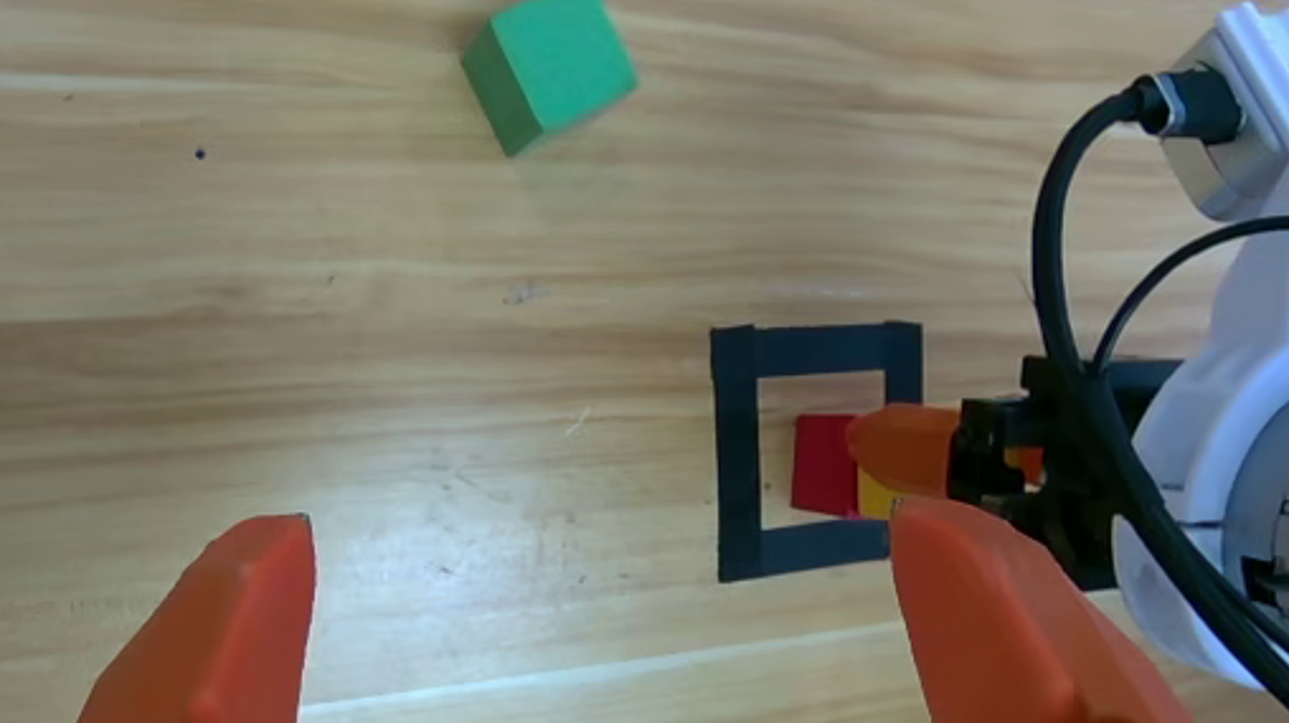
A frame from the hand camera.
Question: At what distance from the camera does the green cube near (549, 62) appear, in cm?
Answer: Its depth is about 32.8 cm.

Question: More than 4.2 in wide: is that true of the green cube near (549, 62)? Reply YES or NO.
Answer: NO

